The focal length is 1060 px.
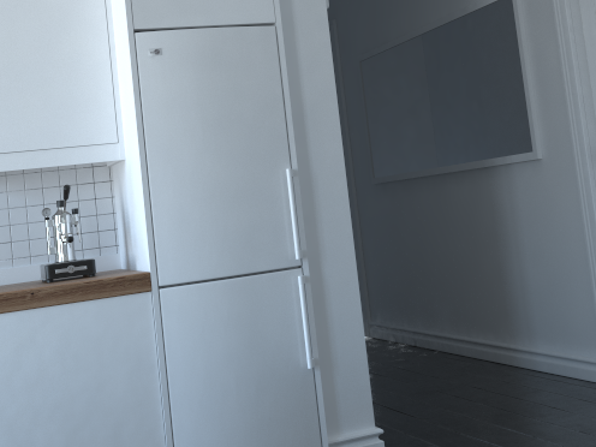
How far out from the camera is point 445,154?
664 cm

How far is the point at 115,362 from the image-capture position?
162 inches

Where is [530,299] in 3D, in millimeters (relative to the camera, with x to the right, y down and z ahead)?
(1293, 424, 5904)

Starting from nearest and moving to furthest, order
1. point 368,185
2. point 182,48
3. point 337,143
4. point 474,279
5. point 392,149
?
1. point 182,48
2. point 337,143
3. point 474,279
4. point 392,149
5. point 368,185

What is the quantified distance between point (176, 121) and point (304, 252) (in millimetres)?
737

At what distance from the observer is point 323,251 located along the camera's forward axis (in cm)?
444

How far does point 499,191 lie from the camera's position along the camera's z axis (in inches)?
239

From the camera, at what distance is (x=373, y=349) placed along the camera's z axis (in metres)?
7.62

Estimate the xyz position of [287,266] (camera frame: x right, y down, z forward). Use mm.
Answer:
(-37, 165, 4302)

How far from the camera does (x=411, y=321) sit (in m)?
7.52

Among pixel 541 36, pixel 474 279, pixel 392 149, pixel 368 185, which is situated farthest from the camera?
pixel 368 185

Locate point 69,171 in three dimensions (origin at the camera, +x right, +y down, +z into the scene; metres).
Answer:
(-0.99, -0.24, 4.75)

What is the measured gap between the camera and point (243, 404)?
13.9 feet

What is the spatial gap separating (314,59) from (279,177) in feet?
1.77

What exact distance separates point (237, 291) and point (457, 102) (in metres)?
2.67

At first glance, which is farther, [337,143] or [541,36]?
[541,36]

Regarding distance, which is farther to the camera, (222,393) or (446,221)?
(446,221)

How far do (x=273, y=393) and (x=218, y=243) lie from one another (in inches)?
24.4

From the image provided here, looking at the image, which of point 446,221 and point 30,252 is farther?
point 446,221

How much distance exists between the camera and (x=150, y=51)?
414cm

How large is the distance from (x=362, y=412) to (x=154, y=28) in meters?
1.77

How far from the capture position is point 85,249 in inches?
188

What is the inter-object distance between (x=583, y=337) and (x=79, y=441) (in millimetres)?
2639
